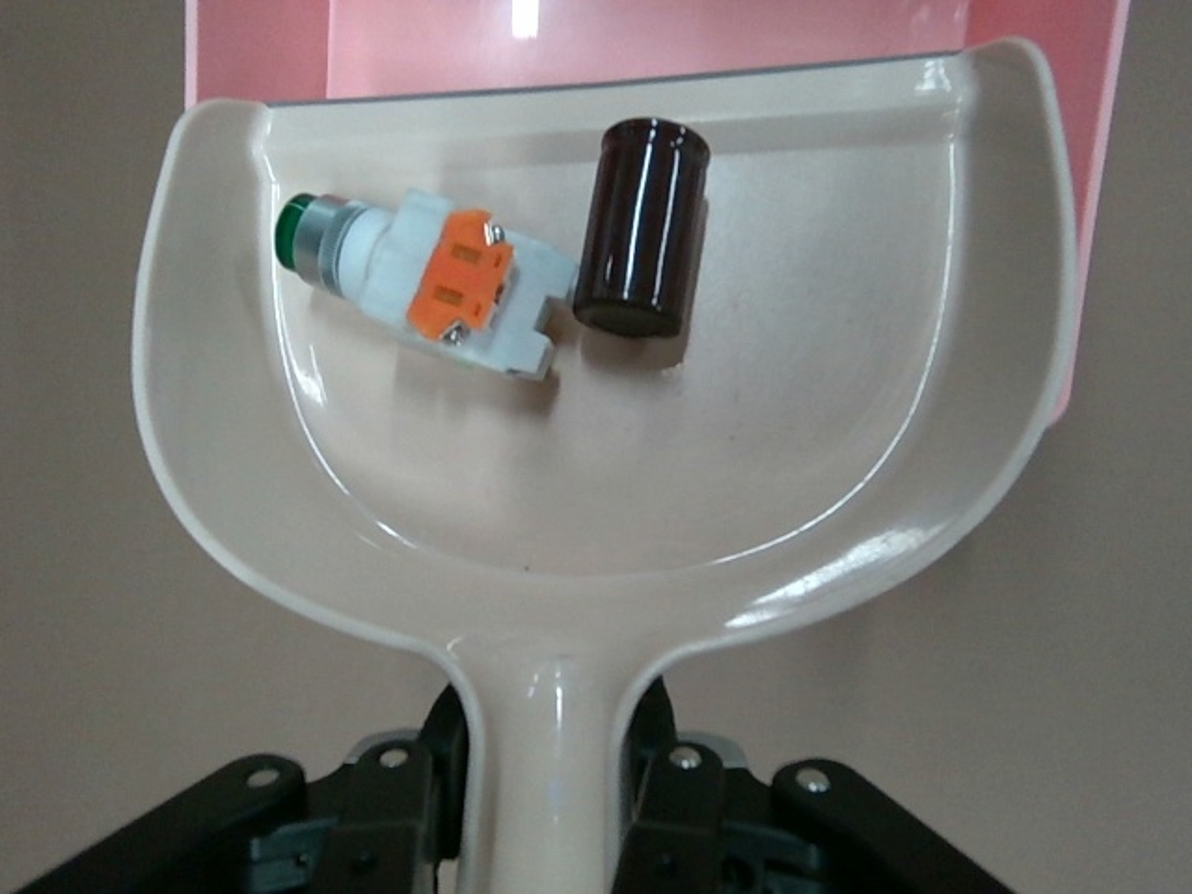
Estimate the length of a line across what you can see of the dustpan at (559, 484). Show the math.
Physical size ≈ 17.8 cm
Edges: (175, 515), (1033, 448)
Apparent size = √((1033 - 175)² + (515 - 448)²) = 861 px
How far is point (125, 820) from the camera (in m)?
0.38
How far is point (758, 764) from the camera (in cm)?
37.2
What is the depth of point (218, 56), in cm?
26.7
